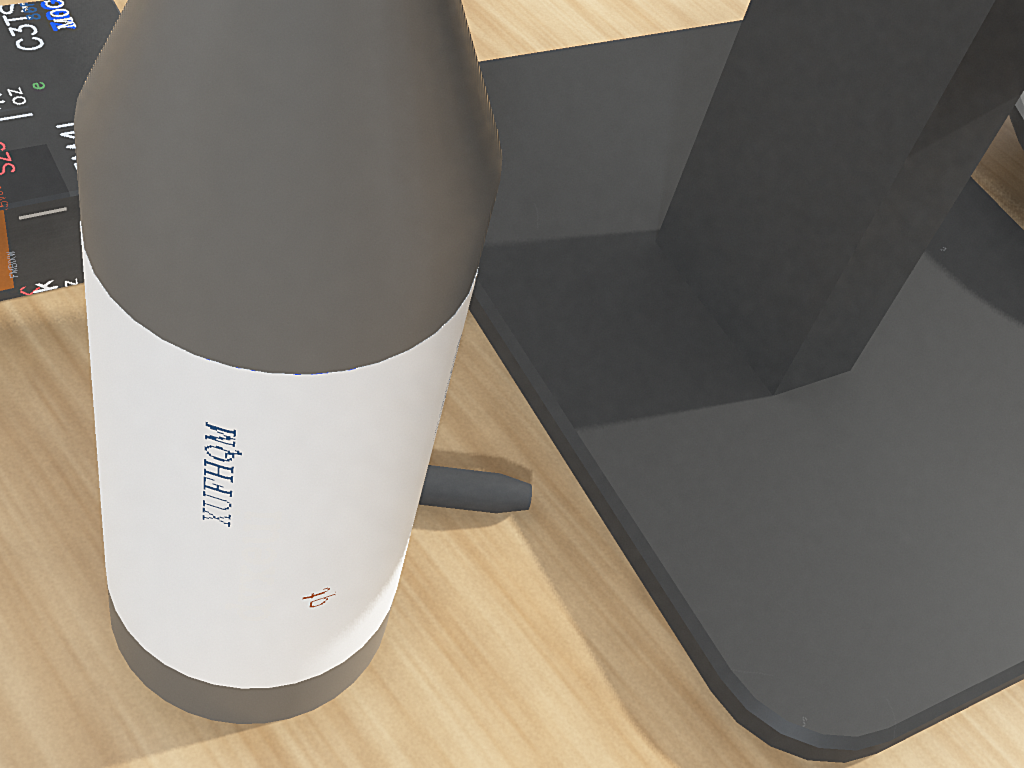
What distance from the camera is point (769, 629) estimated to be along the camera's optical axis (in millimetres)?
267

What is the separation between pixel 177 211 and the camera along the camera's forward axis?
149 mm

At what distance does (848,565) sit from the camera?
28.2 cm

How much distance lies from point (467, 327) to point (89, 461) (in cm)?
9.6

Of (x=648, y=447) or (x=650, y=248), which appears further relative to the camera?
(x=650, y=248)

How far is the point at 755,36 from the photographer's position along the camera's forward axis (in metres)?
0.283

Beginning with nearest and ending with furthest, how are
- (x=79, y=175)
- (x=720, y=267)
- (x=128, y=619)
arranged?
(x=79, y=175)
(x=128, y=619)
(x=720, y=267)

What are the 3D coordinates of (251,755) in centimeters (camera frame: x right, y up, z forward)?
(-4.8, -6.9, 23.8)

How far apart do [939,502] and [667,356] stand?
0.072m

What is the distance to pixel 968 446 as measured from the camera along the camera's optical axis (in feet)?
1.025

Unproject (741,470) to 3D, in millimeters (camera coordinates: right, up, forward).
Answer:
(52, -20, 293)

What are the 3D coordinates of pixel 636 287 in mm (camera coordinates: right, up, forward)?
(32, 24, 325)

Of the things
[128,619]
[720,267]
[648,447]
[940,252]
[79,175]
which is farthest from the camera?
[940,252]

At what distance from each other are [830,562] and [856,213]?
7.6 centimetres

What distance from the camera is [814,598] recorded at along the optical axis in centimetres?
27.4

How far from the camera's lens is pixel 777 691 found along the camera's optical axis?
258 millimetres

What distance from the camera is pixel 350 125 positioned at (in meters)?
0.144

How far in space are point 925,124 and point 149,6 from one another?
0.519ft

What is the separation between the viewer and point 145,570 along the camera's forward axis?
0.689 ft

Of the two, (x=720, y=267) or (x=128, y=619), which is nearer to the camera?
(x=128, y=619)

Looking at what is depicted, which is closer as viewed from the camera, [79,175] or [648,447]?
[79,175]

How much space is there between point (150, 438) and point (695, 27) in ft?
0.912

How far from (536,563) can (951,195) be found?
0.119 m
